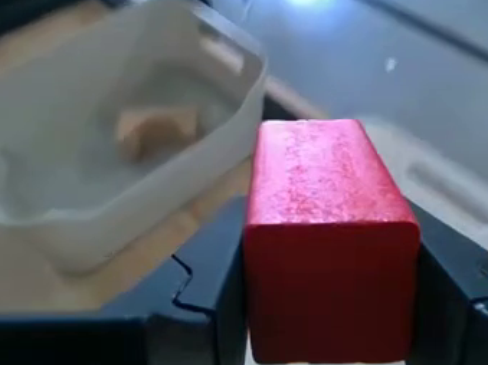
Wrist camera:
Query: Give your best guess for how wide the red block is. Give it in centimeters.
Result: about 3.0 cm
